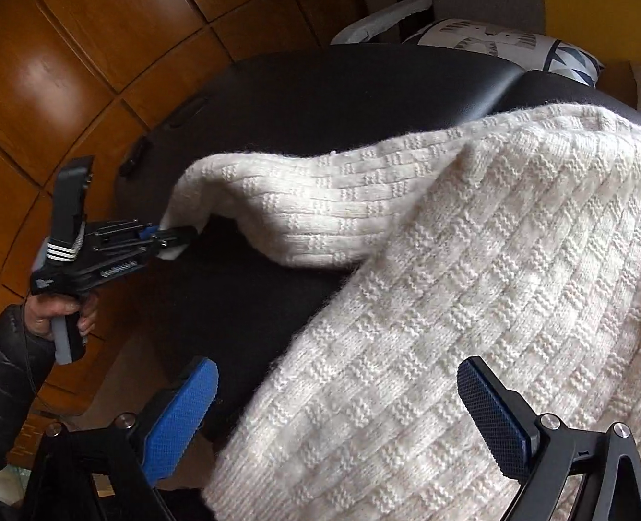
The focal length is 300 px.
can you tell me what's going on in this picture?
a hand is using a black handheld gripper to hold one end of a cream knit cloth draped over a black padded seat, with another gripper's blue-padded jaws in the foreground.
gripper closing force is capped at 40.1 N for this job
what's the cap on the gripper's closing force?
40.1 N
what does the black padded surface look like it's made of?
it looks like leather or faux leather.
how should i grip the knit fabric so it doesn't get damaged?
gently, without snagging the yarn
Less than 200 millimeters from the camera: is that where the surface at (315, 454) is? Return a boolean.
True
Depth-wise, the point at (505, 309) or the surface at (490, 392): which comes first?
The surface at (490, 392)
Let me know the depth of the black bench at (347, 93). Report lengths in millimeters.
359 millimeters
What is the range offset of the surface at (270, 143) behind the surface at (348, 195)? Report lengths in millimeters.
144 millimeters
